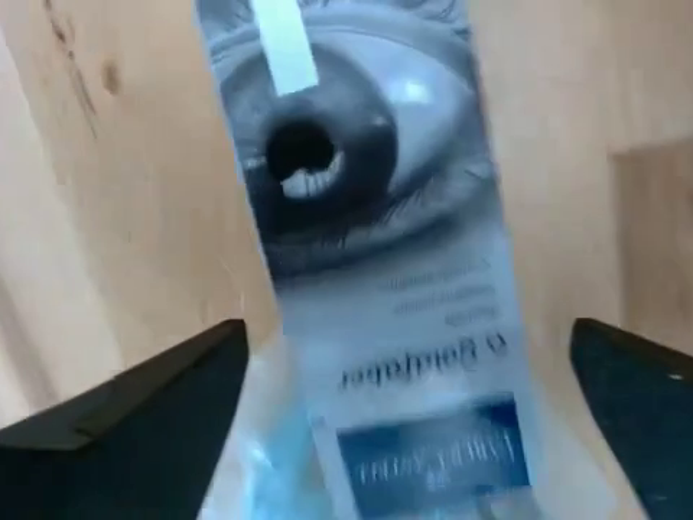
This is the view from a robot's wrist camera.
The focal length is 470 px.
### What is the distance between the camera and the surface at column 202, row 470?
About 86 mm.

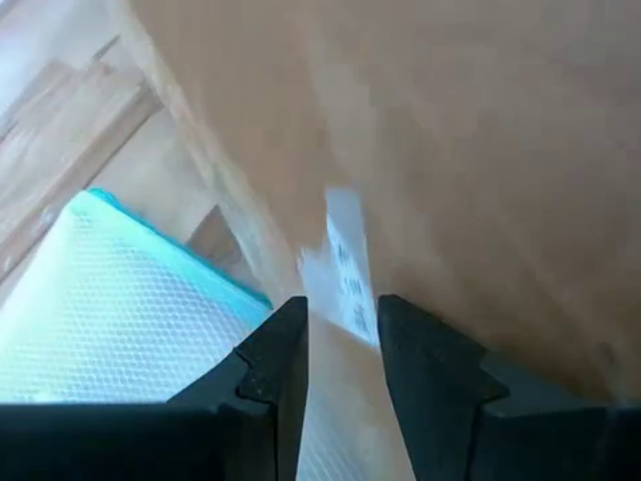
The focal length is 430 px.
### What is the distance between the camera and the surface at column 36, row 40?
About 282 mm.

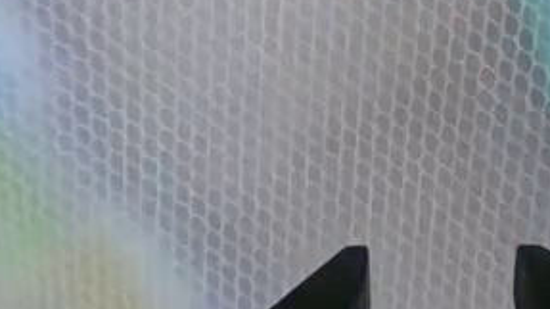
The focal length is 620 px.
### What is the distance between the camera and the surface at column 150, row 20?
About 145 mm.

